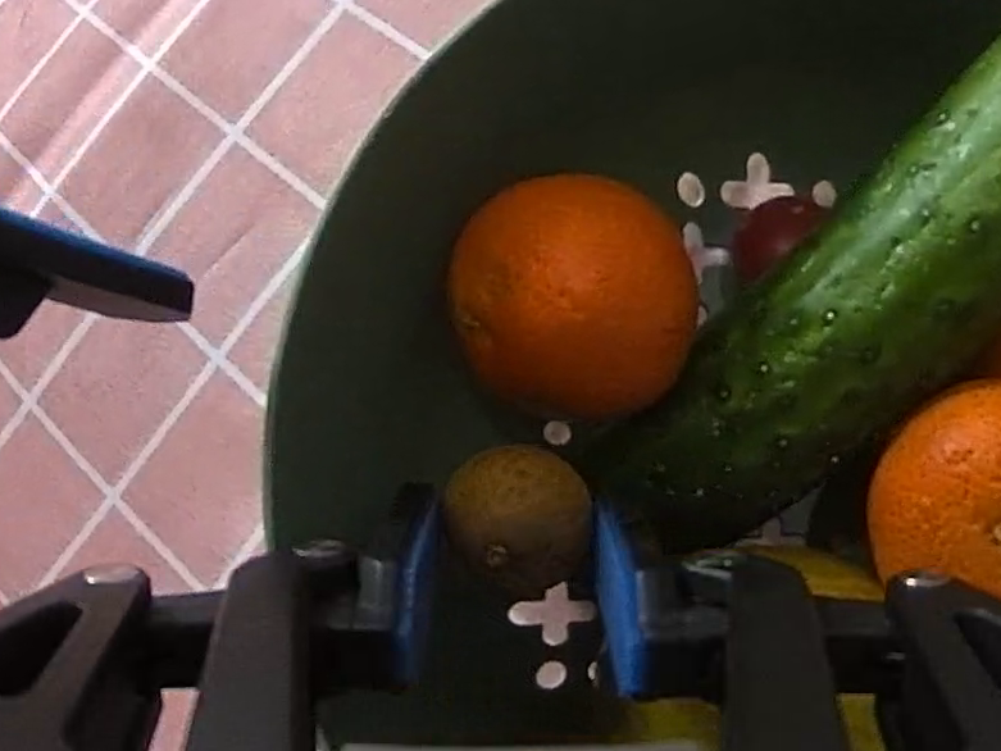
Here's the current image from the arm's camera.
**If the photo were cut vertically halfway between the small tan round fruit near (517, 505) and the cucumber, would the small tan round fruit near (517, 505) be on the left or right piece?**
left

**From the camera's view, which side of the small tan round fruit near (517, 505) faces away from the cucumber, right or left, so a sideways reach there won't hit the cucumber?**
left

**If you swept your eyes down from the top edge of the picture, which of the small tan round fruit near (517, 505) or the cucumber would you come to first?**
the cucumber

